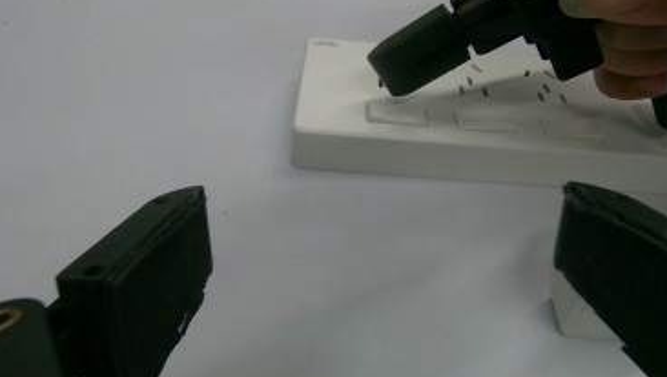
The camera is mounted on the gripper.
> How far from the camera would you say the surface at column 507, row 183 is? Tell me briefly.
The distance between the lens and the surface at column 507, row 183 is 20.2 cm.
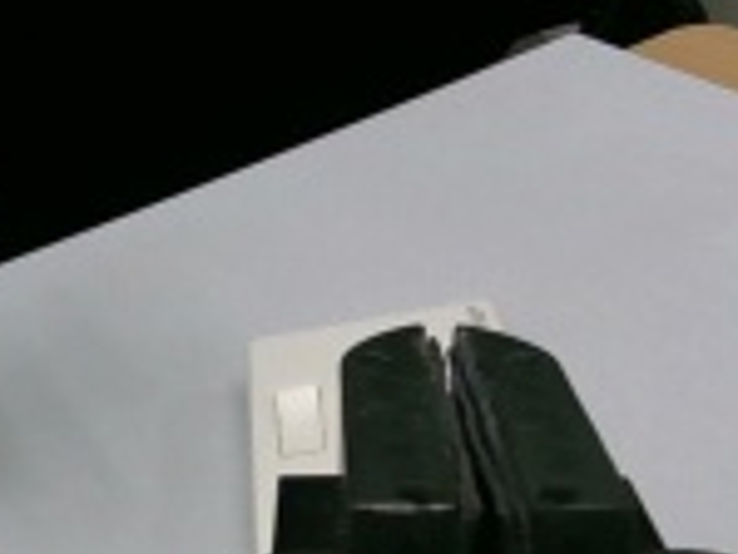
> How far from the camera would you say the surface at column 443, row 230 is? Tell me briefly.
The distance between the lens and the surface at column 443, row 230 is 46.3 cm.
